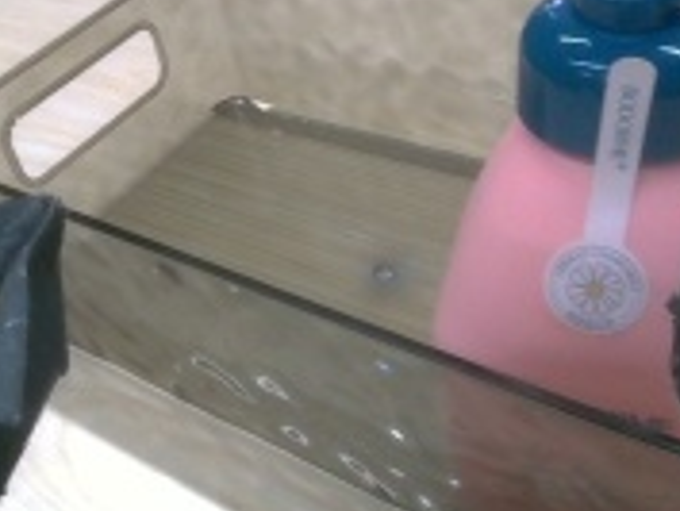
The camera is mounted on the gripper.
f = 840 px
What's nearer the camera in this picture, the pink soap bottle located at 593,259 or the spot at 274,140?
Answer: the pink soap bottle located at 593,259
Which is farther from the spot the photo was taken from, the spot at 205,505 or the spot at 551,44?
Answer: the spot at 205,505
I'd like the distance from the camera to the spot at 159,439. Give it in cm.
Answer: approx. 26.0cm
